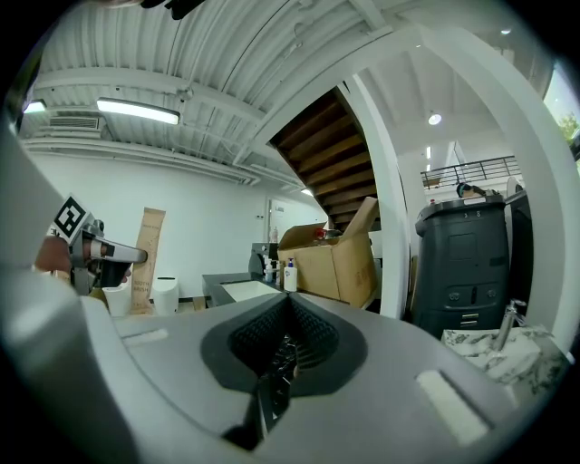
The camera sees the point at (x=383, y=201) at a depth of 0.69 metres.
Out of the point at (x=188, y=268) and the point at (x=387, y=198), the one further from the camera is the point at (x=188, y=268).
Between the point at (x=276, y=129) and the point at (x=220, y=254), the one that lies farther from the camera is the point at (x=220, y=254).
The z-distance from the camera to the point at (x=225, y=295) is 0.65 metres.
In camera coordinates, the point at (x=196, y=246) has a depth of 2.27 metres.
